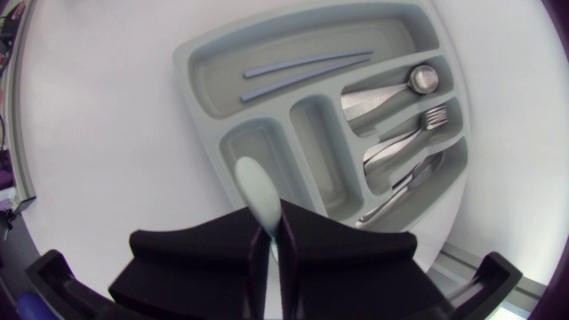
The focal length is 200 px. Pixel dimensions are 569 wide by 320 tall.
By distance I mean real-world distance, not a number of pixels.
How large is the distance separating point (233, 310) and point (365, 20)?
0.315 metres

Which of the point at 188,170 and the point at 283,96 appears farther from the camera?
the point at 188,170

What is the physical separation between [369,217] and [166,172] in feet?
0.814

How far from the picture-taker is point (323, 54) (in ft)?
0.704

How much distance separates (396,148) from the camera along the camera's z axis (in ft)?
0.793

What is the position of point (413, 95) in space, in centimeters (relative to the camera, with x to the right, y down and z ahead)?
(20.7, -8.2, 24.6)

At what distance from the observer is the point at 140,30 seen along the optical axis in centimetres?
16.7

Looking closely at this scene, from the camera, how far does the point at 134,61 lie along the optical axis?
0.170 metres

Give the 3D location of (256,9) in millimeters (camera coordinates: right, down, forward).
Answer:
(-23, -165, 196)

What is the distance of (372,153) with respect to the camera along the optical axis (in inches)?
9.23

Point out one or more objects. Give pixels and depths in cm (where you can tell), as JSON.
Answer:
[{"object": "organizer", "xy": [189, 66], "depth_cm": 16.0}, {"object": "pale spoon", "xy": [256, 192]}]

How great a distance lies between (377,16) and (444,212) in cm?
38.8

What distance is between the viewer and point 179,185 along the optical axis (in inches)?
7.50

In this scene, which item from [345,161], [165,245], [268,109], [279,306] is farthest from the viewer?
[279,306]

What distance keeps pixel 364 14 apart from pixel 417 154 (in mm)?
201

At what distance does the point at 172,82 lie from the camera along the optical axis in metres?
0.183

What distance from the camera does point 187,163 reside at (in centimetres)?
19.1

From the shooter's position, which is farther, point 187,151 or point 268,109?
point 187,151
